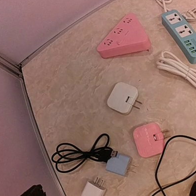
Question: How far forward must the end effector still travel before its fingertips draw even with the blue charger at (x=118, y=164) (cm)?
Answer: ~19.1 centimetres

